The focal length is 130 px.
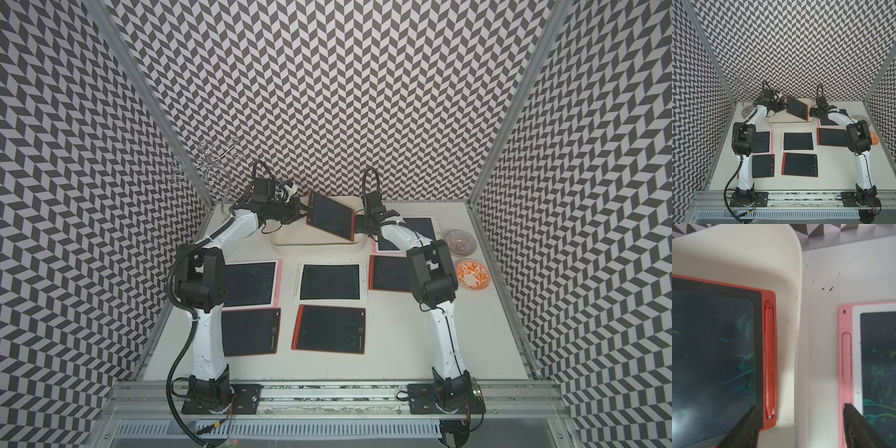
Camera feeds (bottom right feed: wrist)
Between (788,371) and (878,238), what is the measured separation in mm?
204

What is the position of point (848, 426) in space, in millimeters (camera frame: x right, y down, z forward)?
(41, 55, 77)

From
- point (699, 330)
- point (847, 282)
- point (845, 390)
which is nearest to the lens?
point (699, 330)

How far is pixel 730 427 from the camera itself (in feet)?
0.280

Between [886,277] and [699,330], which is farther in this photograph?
[886,277]

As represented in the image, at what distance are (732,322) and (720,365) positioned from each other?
0.044 metres

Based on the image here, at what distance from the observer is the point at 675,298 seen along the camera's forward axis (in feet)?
0.393

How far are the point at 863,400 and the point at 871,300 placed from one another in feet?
0.357

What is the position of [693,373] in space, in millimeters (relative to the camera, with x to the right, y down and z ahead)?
(-77, 30, 111)

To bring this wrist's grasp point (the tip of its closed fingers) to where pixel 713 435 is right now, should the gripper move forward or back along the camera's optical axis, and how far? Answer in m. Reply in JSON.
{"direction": "back", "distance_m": 0.022}

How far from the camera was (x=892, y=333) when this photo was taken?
134mm

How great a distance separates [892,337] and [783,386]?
0.138m

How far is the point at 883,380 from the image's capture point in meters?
0.129

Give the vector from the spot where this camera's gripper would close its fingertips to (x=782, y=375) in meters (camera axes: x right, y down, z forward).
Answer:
(-0.008, -0.004, 0.070)

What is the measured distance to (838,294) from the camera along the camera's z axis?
162 millimetres

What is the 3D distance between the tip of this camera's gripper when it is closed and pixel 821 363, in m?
0.074

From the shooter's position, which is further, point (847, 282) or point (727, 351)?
point (847, 282)

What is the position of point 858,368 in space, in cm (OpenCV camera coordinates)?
(8.6, 3.5, 13.8)

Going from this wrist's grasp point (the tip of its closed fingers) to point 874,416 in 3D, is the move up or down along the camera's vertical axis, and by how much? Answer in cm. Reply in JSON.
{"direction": "down", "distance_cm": 2.6}

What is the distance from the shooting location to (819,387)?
14.7 cm

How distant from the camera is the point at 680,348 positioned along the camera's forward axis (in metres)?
0.122

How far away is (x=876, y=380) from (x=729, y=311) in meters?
0.169

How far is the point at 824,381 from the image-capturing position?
0.147 metres

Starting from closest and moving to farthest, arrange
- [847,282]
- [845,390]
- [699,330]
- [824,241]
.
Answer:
1. [699,330]
2. [845,390]
3. [847,282]
4. [824,241]

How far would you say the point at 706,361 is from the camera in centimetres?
12.8

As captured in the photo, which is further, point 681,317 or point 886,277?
point 886,277

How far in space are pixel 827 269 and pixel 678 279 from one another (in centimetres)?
17.1
